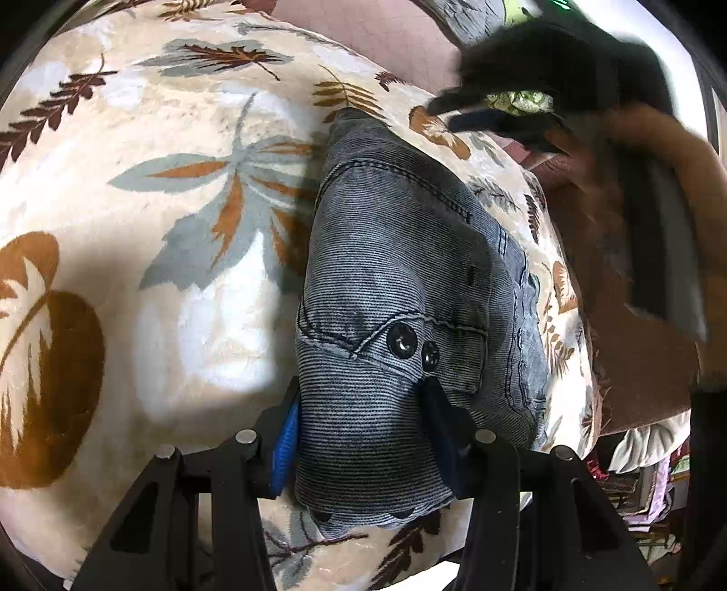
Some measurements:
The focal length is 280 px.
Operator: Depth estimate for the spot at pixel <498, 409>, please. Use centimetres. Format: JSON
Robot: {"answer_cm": 14.3}
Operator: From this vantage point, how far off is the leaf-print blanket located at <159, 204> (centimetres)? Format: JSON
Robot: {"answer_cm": 10.8}
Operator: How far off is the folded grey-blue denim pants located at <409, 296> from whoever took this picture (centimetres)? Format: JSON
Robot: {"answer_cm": 11.8}
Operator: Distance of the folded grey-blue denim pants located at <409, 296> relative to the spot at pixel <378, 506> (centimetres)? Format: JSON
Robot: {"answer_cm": 8.5}
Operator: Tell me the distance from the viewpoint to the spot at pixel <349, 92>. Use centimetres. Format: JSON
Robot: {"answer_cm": 24.7}
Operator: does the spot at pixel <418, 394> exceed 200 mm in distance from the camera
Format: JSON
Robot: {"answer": false}
